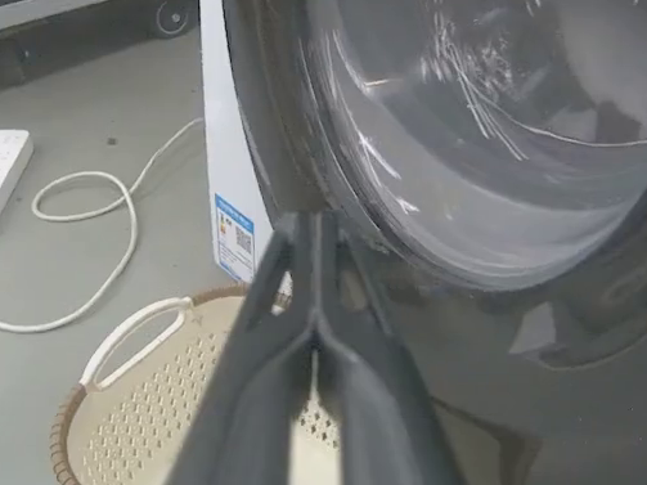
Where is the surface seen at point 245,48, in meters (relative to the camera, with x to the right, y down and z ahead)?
(-0.062, -0.153, 0.482)

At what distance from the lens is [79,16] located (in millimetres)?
1439

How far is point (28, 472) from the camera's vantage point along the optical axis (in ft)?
1.959

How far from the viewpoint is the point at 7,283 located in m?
0.773

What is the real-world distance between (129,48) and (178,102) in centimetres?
27.6

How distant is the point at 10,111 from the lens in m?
1.095

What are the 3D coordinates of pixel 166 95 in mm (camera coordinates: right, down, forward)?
(-298, -278, 1161)

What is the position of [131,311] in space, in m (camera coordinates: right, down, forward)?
(-0.229, 0.082, 0.748)

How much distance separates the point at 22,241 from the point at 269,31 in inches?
21.48

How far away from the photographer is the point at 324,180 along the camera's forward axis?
1.536ft

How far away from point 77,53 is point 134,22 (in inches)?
7.97

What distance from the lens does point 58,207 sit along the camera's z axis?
2.929 ft

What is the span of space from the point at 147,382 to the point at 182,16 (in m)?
1.035

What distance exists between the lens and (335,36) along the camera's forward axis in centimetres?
44.9

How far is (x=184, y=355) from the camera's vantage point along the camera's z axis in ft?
1.910

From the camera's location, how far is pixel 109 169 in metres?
0.972
